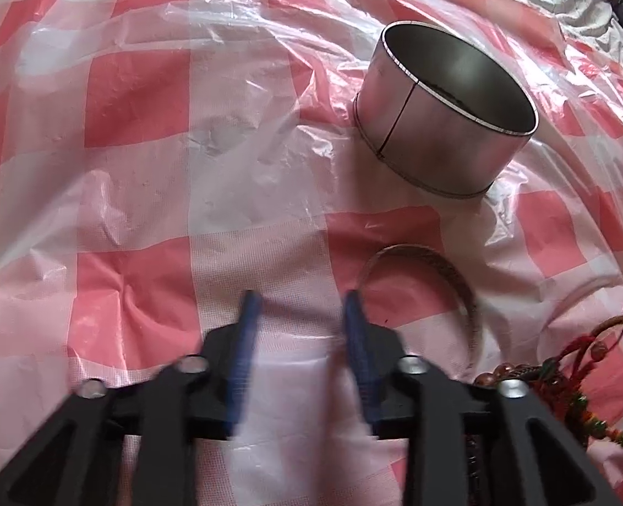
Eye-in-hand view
the surface at <569, 108> vs the round metal tin at pixel <446, 112> nearer ... the round metal tin at pixel <446, 112>
farther one between the red-and-white checked plastic sheet at pixel <134, 104> and the surface at <291, 36> ... the surface at <291, 36>
the red-and-white checked plastic sheet at pixel <134, 104>–the surface at <42, 40> distance ... 0.098m
the surface at <42, 40> depth estimate ... 0.130m
depth at the surface at <370, 10> ... 0.231m
extra depth of the surface at <501, 63> over the surface at <89, 264> ... 0.115m
camera range to the surface at <495, 423> ... 0.068m
measured distance the round metal tin at pixel <446, 112> to the surface at <370, 10> ... 0.177m
